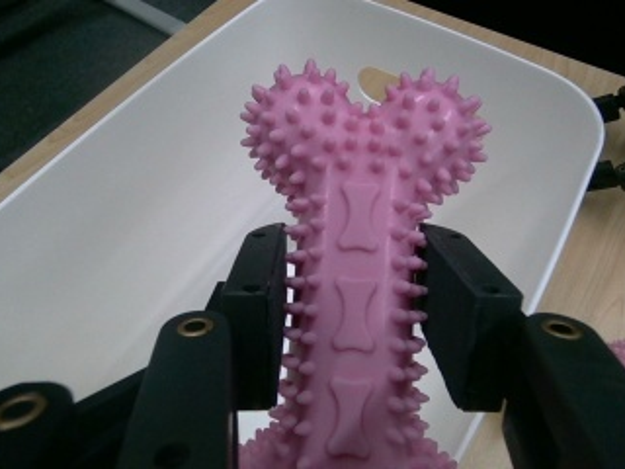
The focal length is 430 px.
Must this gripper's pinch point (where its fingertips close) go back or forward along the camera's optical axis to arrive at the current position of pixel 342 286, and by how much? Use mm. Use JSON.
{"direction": "back", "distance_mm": 29}

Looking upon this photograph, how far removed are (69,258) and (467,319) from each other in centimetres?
19.2

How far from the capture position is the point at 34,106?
4.301ft

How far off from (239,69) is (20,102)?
1.428 meters

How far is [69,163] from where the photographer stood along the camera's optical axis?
0.180 m

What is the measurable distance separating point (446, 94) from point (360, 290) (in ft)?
0.154

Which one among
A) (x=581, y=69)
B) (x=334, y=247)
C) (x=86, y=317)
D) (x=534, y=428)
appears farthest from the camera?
(x=581, y=69)

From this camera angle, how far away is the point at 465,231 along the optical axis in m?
0.289

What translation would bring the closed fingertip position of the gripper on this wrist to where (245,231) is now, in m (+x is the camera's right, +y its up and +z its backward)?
(-0.059, 0.010, -0.198)

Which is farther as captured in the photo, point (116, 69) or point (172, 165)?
point (116, 69)

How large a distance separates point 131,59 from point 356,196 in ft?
5.165

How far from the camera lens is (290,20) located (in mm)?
240

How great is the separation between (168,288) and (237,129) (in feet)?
0.366

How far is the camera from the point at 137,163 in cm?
21.2

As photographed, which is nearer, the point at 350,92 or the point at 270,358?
the point at 270,358

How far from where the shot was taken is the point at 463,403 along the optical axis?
0.077 metres

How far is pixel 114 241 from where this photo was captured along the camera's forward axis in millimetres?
221

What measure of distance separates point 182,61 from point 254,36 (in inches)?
1.98

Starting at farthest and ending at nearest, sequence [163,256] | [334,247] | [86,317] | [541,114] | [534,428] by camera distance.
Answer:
[163,256]
[86,317]
[541,114]
[334,247]
[534,428]

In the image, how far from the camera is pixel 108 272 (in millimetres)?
227

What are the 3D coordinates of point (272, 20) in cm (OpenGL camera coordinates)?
(-2.2, 12.0, -23.6)

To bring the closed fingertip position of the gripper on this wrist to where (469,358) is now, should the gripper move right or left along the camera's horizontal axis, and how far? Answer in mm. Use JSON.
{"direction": "right", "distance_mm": 18}

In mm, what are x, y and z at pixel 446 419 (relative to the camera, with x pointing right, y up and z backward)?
(81, -111, -255)

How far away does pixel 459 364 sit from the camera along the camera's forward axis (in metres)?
0.077

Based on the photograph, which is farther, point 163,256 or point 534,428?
point 163,256

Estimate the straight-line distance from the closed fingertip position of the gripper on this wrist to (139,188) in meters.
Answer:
0.149

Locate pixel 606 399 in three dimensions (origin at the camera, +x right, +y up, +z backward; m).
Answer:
(0.037, -0.021, -0.054)
